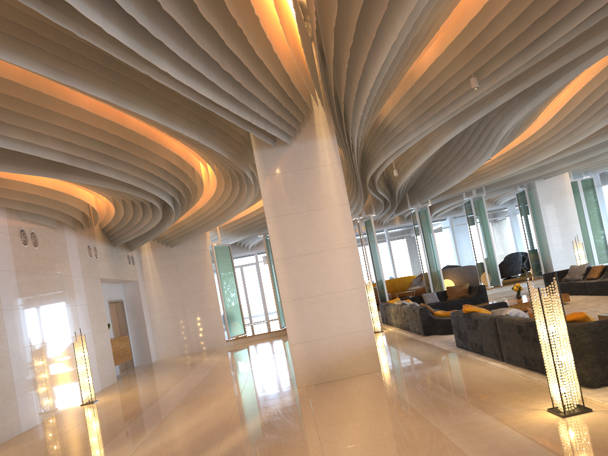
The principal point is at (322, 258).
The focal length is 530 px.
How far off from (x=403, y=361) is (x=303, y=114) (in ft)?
13.3

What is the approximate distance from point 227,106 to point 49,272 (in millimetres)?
6510

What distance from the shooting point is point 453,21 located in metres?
6.08

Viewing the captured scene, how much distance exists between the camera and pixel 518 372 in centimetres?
592

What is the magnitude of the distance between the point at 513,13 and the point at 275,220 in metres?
4.02

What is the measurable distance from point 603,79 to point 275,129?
5666 millimetres

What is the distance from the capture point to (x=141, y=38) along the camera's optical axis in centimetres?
435

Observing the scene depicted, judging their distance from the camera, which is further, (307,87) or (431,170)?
(431,170)

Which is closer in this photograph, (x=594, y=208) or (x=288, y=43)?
(x=288, y=43)

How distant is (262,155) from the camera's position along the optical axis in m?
7.77

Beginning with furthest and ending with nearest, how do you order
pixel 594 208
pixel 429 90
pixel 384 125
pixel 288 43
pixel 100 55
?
pixel 594 208, pixel 384 125, pixel 429 90, pixel 288 43, pixel 100 55

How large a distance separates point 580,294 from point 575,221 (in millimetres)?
6682

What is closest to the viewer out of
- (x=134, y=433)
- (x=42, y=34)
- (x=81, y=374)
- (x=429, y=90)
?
(x=42, y=34)

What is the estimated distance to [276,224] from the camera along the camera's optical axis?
25.3 feet

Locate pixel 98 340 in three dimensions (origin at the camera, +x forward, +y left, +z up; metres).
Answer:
(12.23, 5.20, -1.91)

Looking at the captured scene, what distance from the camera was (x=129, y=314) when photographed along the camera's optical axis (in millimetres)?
16499

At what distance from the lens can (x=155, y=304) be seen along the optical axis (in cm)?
1716

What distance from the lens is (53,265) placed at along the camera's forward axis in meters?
10.5

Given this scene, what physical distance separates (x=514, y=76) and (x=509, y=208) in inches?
800

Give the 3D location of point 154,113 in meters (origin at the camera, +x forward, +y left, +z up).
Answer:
(5.79, 1.84, 1.60)

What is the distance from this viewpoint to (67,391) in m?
10.1

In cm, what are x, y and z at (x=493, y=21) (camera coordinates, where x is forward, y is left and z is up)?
(586, -191, 263)

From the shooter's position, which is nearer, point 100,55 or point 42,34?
point 42,34
